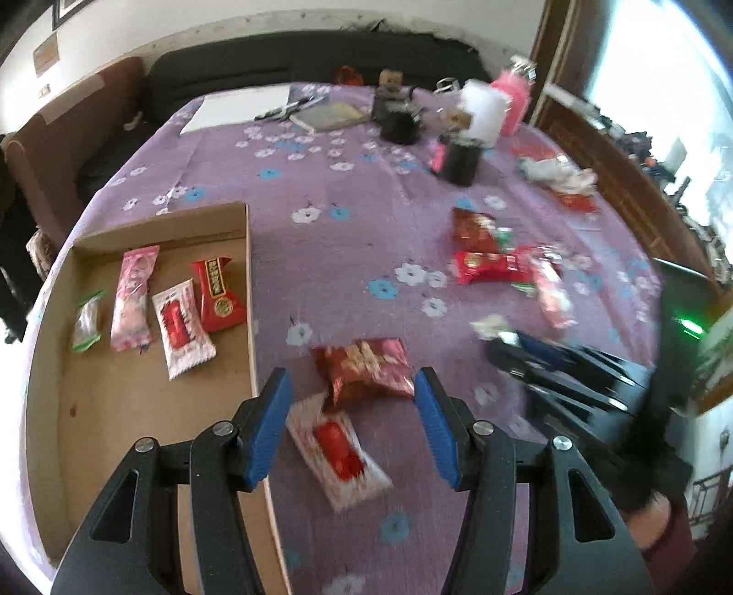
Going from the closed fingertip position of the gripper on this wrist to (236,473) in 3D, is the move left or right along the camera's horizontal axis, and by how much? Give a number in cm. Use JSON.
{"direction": "left", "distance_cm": 3.1}

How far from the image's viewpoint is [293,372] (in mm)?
178

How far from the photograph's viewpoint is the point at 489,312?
0.22 metres

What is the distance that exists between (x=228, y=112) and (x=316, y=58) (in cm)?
98.7

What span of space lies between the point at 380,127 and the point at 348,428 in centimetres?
39.9

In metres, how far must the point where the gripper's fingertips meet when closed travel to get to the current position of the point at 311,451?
0.06

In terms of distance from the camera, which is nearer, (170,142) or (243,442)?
(243,442)

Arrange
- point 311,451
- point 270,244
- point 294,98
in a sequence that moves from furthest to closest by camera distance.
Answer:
point 294,98 → point 270,244 → point 311,451

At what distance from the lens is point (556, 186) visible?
32.8cm

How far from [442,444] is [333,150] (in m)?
0.35

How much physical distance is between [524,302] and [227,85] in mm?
1501

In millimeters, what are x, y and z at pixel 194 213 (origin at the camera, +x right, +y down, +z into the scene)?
(-132, -72, 199)

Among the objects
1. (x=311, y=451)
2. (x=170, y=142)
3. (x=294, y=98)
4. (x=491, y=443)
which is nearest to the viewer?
(x=491, y=443)

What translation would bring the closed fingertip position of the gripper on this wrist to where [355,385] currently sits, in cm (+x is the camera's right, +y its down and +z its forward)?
(0.2, 1.4, 2.6)

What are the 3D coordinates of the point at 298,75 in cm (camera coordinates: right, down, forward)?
(-25.8, -106.9, 101.1)

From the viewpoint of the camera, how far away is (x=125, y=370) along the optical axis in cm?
15.4

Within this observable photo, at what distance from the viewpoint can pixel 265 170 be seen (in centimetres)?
29.3

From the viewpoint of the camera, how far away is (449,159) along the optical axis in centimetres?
28.6

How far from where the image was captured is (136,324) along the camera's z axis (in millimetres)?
165

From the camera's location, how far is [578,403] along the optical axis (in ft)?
0.34

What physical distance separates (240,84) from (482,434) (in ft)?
5.04

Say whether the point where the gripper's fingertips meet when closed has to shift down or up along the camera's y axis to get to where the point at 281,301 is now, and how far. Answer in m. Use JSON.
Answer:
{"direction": "up", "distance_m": 0.033}

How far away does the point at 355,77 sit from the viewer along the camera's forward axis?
846 millimetres

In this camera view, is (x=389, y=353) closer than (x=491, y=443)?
No

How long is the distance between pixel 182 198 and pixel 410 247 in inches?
9.76

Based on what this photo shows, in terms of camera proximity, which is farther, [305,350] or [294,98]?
[294,98]

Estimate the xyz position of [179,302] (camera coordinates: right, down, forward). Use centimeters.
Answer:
(-12.6, 0.2, 17.8)
